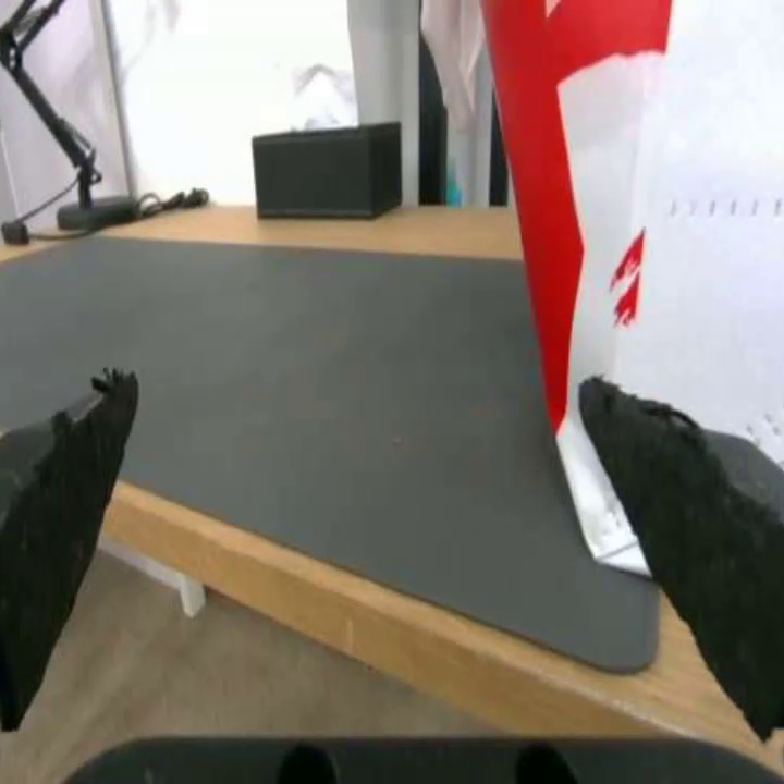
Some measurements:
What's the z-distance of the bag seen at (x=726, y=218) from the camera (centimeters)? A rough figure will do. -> Approx. 17 cm
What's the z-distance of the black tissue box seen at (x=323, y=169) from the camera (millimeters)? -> Approx. 784 mm
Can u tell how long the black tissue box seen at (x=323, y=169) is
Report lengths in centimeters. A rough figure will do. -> Approx. 23 cm
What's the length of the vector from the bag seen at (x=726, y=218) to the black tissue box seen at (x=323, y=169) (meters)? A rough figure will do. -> Approx. 0.66 m
